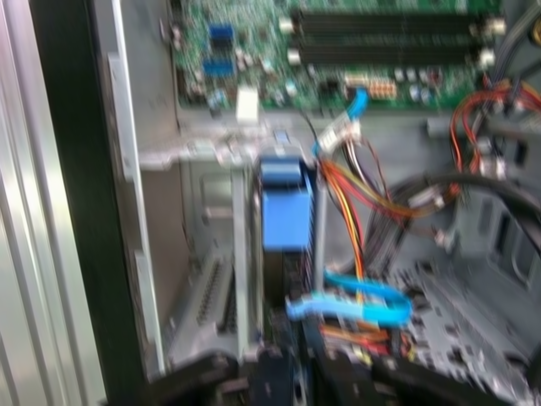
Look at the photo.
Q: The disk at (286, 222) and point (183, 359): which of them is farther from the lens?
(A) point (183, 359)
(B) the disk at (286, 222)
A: A
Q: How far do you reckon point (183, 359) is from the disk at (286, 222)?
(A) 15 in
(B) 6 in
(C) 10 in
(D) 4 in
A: D
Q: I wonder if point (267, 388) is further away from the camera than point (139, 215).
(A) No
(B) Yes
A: A
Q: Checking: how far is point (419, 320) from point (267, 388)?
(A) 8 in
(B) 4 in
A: A
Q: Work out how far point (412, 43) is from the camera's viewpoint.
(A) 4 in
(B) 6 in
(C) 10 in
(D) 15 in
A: C
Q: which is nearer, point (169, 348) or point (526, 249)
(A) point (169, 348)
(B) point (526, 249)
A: A
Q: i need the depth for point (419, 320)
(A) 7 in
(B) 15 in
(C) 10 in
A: C
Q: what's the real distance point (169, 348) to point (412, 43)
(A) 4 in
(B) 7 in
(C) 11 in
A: C
